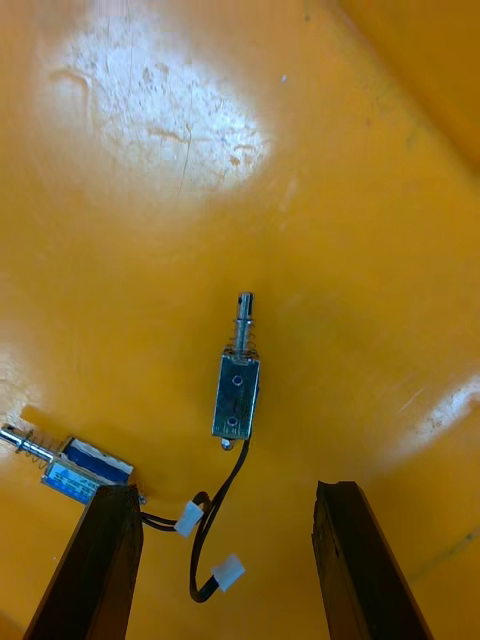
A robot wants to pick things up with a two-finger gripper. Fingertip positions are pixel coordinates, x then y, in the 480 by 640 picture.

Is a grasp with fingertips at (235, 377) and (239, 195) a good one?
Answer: No

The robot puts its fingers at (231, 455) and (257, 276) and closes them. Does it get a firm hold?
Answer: Yes

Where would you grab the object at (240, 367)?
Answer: [[190, 358], [287, 368]]

